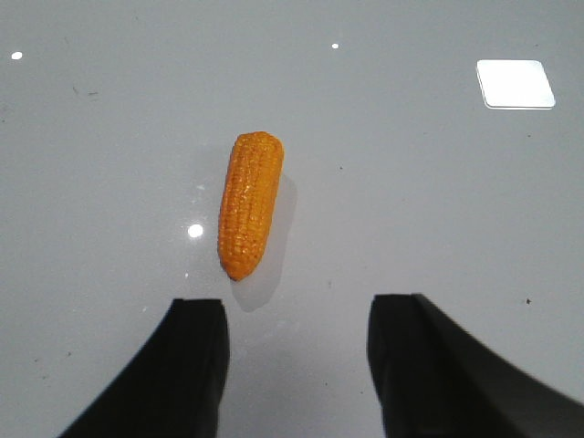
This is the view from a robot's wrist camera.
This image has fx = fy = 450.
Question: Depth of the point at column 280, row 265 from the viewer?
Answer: It's 0.37 m away.

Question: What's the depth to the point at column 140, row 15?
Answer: The depth is 0.56 m.

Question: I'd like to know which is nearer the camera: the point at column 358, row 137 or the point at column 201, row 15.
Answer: The point at column 358, row 137 sits closer.

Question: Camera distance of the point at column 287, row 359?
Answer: 0.32 m or so.

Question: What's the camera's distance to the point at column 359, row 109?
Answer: 0.46 m.

